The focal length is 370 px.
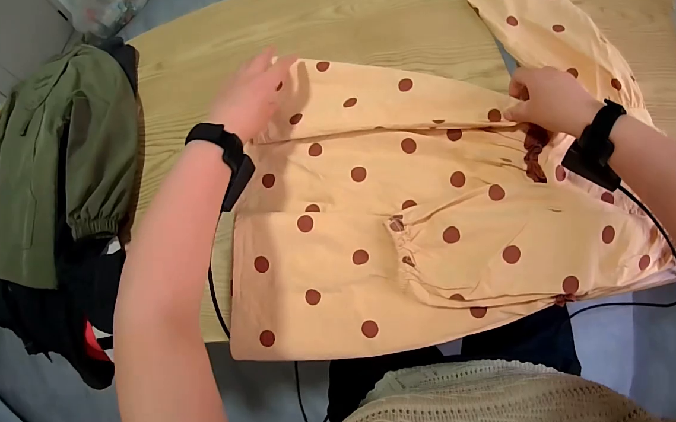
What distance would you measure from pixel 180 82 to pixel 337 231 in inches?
15.25

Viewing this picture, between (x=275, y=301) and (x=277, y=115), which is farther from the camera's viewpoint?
(x=277, y=115)

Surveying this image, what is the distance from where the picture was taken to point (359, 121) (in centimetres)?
42.6

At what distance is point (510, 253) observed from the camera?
323 millimetres

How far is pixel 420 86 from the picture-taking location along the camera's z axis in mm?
423

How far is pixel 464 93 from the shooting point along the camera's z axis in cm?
41.2

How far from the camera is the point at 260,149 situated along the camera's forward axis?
18.34 inches

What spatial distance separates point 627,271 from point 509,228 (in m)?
0.151

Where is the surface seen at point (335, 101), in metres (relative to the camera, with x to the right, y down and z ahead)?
(-0.004, -0.138, 0.447)

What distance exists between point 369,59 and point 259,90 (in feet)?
0.550

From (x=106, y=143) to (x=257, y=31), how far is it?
0.299m

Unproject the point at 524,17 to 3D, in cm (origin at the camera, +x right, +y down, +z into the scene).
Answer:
(25.7, -27.0, 41.0)

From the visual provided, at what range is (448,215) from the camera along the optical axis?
1.203ft

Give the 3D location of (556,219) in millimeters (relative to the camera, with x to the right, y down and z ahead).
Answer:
(217, 12, 319)

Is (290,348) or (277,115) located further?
(277,115)

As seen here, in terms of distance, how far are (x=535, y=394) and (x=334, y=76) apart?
424 millimetres

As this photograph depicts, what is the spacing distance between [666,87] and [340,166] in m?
0.497

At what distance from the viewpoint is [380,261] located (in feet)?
1.275

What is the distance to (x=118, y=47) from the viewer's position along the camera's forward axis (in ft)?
2.020

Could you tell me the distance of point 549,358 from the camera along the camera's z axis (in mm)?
449
